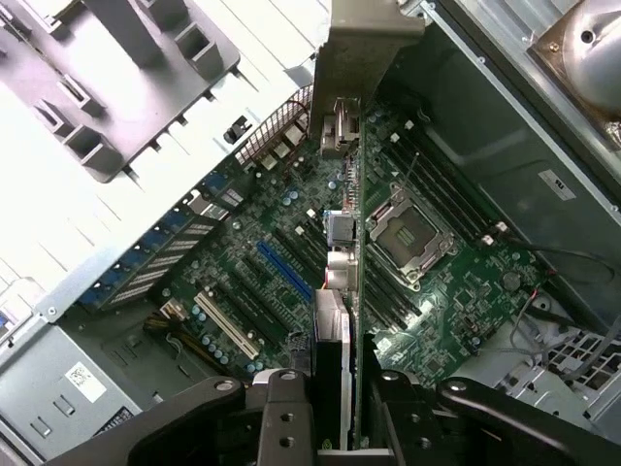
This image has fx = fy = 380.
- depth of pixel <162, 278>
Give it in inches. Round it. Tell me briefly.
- That's 15 inches.
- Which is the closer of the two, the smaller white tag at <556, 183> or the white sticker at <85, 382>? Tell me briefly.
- The white sticker is nearer the lens.
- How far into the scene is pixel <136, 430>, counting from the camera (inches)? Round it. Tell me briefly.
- It's about 3 inches away.
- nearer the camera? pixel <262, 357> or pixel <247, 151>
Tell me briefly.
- Pixel <247, 151> is nearer the lens.
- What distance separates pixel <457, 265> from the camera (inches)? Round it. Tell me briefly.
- Somewhere near 16 inches.
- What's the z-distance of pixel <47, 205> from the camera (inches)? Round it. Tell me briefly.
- Pixel <47, 205> sits about 16 inches away.
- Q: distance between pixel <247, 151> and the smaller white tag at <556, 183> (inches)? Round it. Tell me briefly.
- Estimated: 10 inches.
